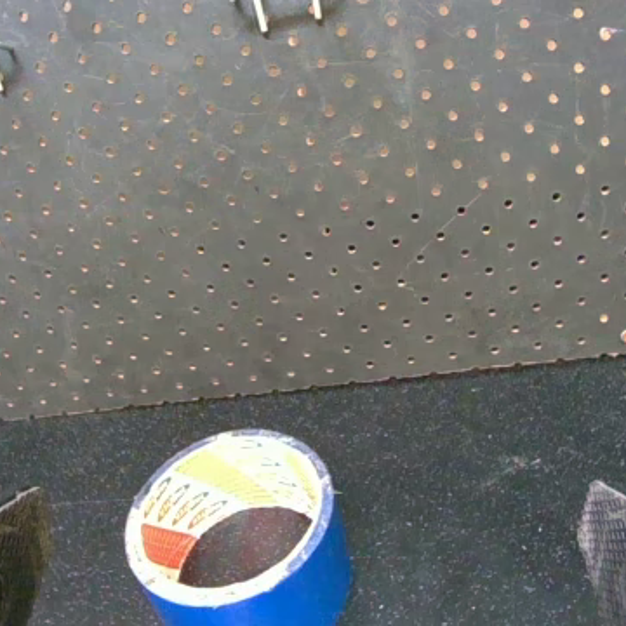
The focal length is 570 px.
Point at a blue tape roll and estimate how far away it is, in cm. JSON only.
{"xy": [296, 593], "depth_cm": 21.0}
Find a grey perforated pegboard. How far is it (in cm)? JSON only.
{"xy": [419, 188], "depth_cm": 31.3}
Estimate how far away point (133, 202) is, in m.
0.335
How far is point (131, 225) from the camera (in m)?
0.341
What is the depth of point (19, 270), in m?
0.362
